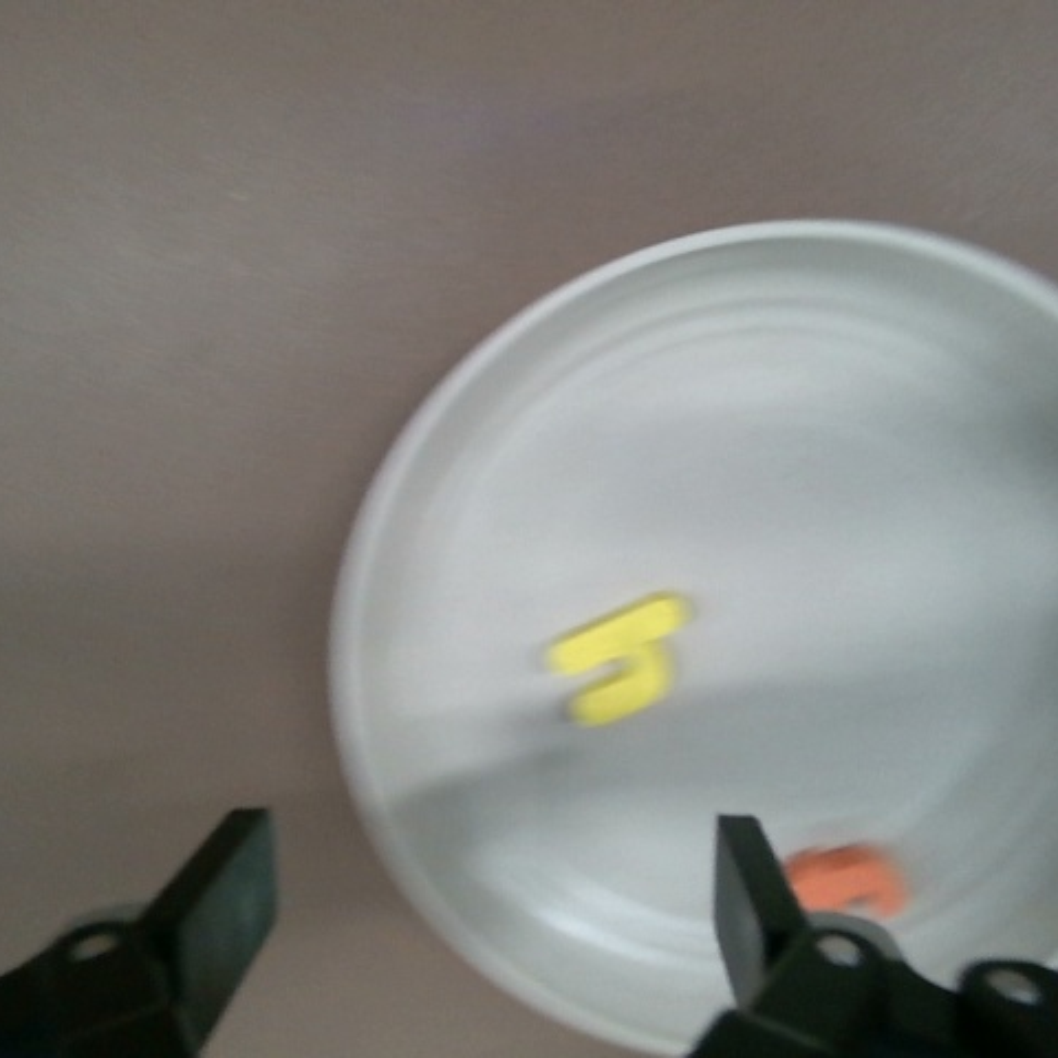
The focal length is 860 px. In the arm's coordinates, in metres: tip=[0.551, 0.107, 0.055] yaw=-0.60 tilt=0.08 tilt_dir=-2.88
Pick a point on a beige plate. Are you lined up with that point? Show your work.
Beige plate: at (508, 441)
Going straight down, the gripper lands at: (521, 737)
Gap right in the picture ≈ -0.001 m
Gap up in the picture ≈ 0.073 m
Picture right, in the arm's axes = (cos(yaw), sin(yaw)) = (cos(-0.60), sin(-0.60)) = (0.825, -0.565)
Picture up, in the arm's axes = (-sin(yaw), cos(yaw)) = (0.565, 0.825)
Move = gap right × picture right + gap up × picture up = -0.001 × (0.825, -0.565) + 0.073 × (0.565, 0.825) = (0.040, 0.061) m
New position = tip + move = (0.551, 0.107) + (0.040, 0.061) = (0.591, 0.168) m
Distance to move = √(0.040² + 0.061²) = 0.073 m
Lined up (within 0.02 m)? 0.073 ≥ 0.02, so no
